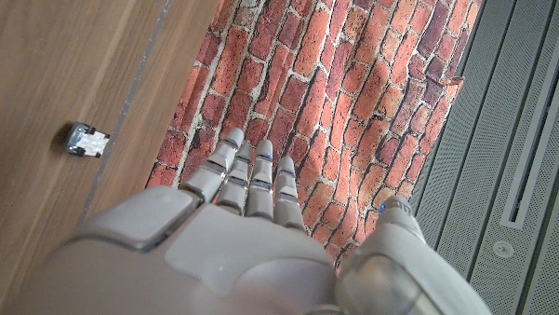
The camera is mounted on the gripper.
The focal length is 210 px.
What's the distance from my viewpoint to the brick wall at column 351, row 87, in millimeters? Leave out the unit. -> 718
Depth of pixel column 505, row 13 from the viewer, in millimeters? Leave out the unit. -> 1397
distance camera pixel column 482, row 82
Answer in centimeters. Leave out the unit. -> 135.0
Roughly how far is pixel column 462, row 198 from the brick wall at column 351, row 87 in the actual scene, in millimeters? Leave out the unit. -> 1052
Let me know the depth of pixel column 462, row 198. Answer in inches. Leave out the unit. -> 47.1
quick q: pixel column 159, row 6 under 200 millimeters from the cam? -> No.
